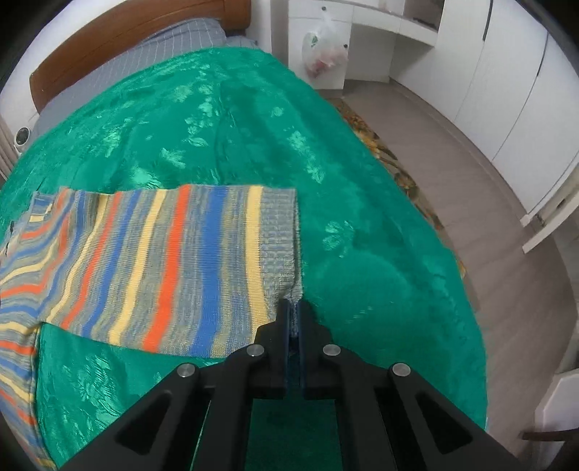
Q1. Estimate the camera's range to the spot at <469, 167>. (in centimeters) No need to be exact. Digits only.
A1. 108

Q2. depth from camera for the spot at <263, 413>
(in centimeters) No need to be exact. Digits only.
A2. 9

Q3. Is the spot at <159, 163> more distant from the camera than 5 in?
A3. yes

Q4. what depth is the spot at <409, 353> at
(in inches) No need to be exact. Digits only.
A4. 4

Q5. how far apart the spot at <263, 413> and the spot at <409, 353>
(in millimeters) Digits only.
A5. 85

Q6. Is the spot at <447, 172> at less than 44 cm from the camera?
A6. no

